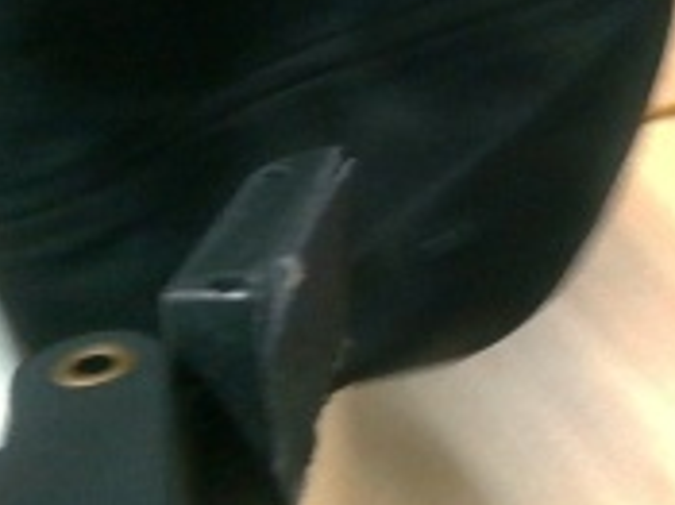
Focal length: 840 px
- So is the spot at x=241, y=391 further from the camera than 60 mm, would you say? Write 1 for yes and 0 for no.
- 1
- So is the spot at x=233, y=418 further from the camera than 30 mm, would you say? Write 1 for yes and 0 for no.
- 1
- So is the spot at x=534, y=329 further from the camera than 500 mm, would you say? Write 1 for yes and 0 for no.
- 0
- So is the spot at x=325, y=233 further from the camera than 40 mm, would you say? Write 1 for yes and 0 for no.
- 1
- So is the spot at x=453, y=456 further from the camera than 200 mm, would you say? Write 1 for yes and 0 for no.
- 1
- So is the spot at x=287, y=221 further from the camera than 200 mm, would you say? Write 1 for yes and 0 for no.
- 0
